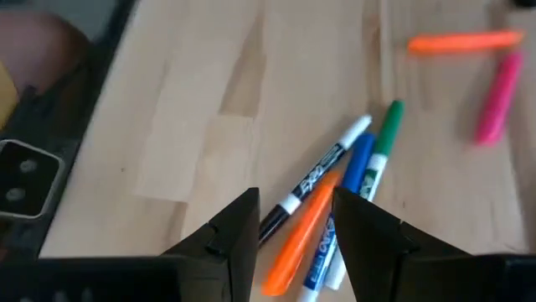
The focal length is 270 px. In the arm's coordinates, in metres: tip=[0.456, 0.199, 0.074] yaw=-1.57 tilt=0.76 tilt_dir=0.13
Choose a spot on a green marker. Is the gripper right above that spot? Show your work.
Green marker: pixel (377, 164)
Spot straight below the gripper: (302, 221)
Gap right in the picture ≈ 0.051 m
Gap up in the picture ≈ 0.038 m
Picture right, in the arm's axes = (cos(yaw), sin(yaw)) = (cos(-1.57), sin(-1.57)) = (0.001, -1.000)
Picture up, in the arm's axes = (-sin(yaw), cos(yaw)) = (1.000, 0.001)
Move = gap right × picture right + gap up × picture up = 0.051 × (0.001, -1.000) + 0.038 × (1.000, 0.001) = (0.038, -0.051) m
Goal = tip + move = (0.456, 0.199) + (0.038, -0.051) = (0.494, 0.148) m
Distance to move = √(0.038² + (-0.051)²) = 0.064 m
Lined up (within 0.02 m)? 0.064 ≥ 0.02, so no
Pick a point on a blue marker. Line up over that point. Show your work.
Blue marker: pixel (353, 179)
Spot straight below the gripper: (302, 221)
Gap right in the picture ≈ 0.034 m
Gap up in the picture ≈ 0.027 m
Picture right, in the arm's axes = (cos(yaw), sin(yaw)) = (cos(-1.57), sin(-1.57)) = (0.001, -1.000)
Picture up, in the arm's axes = (-sin(yaw), cos(yaw)) = (1.000, 0.001)
Move = gap right × picture right + gap up × picture up = 0.034 × (0.001, -1.000) + 0.027 × (1.000, 0.001) = (0.027, -0.034) m
Goal = tip + move = (0.456, 0.199) + (0.027, -0.034) = (0.483, 0.165) m
Distance to move = √(0.027² + (-0.034)²) = 0.043 m
Lined up to begin with (within 0.02 m)? 0.043 ≥ 0.02, so no
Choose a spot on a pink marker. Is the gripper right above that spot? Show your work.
Pink marker: pixel (503, 89)
Spot straight below the gripper: (302, 221)
Gap right in the picture ≈ 0.151 m
Gap up in the picture ≈ 0.095 m
Picture right, in the arm's axes = (cos(yaw), sin(yaw)) = (cos(-1.57), sin(-1.57)) = (0.001, -1.000)
Picture up, in the arm's axes = (-sin(yaw), cos(yaw)) = (1.000, 0.001)
Move = gap right × picture right + gap up × picture up = 0.151 × (0.001, -1.000) + 0.095 × (1.000, 0.001) = (0.095, -0.151) m
Goal = tip + move = (0.456, 0.199) + (0.095, -0.151) = (0.551, 0.048) m
Distance to move = √(0.095² + (-0.151)²) = 0.178 m
Lined up (within 0.02 m)? 0.178 ≥ 0.02, so no
